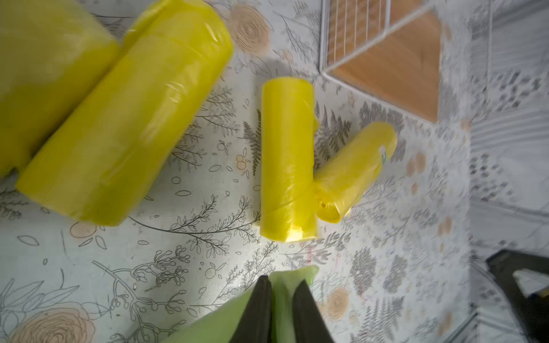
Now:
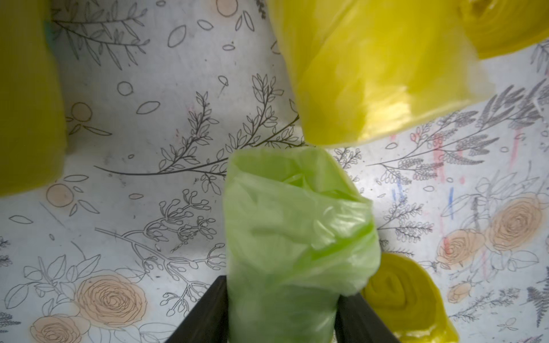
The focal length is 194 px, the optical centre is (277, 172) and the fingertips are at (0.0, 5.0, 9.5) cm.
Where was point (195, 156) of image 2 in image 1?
[195, 226]
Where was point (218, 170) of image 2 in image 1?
[205, 238]
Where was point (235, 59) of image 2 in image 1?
[236, 186]
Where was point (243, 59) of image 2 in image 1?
[239, 187]
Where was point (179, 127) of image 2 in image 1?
[195, 208]
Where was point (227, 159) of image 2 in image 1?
[212, 232]
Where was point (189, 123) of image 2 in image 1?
[201, 208]
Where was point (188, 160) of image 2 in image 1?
[190, 227]
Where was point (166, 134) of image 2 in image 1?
[185, 209]
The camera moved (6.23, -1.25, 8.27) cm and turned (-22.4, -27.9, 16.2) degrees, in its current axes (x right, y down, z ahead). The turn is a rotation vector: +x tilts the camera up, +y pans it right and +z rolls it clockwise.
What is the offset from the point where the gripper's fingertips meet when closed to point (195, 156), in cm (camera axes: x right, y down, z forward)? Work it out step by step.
Same point in image 1: (195, 226)
Lens distortion: small
Without the rotation = (195, 226) rotated by (22.4, 27.9, -16.2) degrees = (301, 153)
Parallax in x = 301 − 195 = 106 px
Pixels from centre = 301 − 277 = 24 px
Depth = (focal length × move right − pixels from centre × move ahead) ÷ parallax = (194 × 6.23 − 24 × 8.27) ÷ 106 = (1208.62 − 198.48) ÷ 106 = 1010.14 ÷ 106 = 9.5 cm
Right of the camera = (x − centre x) × depth ÷ focal length = (195 − 277) × 9.5 ÷ 194 = -4.0 cm
Down from the camera = (y − centre y) × depth ÷ focal length = (156 − 172) × 9.5 ÷ 194 = -0.8 cm
From the fingertips = (right, down, depth) − fingertips = (-4.0, -0.8, 9.5) − (0.0, 5.0, 9.5) = (-4.0, -5.8, 0.0) cm
Would the fingertips close on that exact spot? no
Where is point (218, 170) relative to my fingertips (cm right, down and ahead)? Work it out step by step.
Same point in image 1: (205, 238)
Lens distortion: small
Without the rotation = (205, 238) rotated by (22.4, 27.9, -16.2) degrees = (313, 161)
Parallax in x = 313 − 218 = 95 px
Pixels from centre = 313 − 277 = 36 px
Depth = (focal length × move right − pixels from centre × move ahead) ÷ parallax = (194 × 6.23 − 36 × 8.27) ÷ 95 = (1208.62 − 297.72) ÷ 95 = 910.9 ÷ 95 = 9.6 cm
Right of the camera = (x − centre x) × depth ÷ focal length = (218 − 277) × 9.6 ÷ 194 = -2.9 cm
Down from the camera = (y − centre y) × depth ÷ focal length = (170 − 172) × 9.6 ÷ 194 = -0.1 cm
From the fingertips = (right, down, depth) − fingertips = (-2.9, -0.1, 9.6) − (0.0, 5.0, 9.5) = (-2.9, -5.1, 0.1) cm
Would the fingertips close on that exact spot? no
